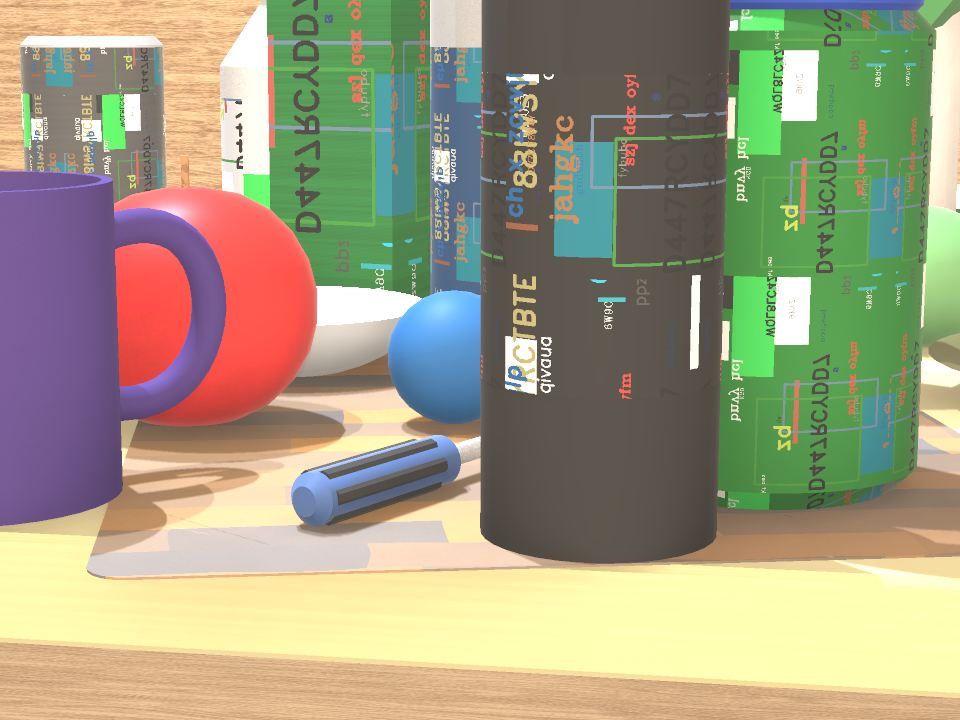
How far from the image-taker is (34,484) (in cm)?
47.5

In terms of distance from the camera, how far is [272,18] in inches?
31.61

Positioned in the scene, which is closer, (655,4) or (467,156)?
(655,4)

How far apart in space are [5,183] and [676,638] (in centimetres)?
23.1

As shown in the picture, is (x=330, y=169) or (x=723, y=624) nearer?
(x=723, y=624)

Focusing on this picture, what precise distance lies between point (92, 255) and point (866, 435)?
208 millimetres

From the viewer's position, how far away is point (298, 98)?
0.804m

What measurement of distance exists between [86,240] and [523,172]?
0.399ft

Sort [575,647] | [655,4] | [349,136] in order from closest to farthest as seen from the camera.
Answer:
[655,4], [575,647], [349,136]

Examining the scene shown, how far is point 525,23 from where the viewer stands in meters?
0.427

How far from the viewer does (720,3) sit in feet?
1.421

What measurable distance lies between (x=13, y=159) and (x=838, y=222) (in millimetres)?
3538

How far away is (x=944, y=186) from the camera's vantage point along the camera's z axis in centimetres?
89.5

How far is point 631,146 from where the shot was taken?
424 mm

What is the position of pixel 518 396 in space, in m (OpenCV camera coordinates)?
(0.009, 0.009, 0.443)

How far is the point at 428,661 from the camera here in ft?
1.495

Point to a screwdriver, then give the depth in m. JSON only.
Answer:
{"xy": [378, 478], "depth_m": 0.482}

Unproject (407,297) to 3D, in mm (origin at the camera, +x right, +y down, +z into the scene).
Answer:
(-28, -24, 715)
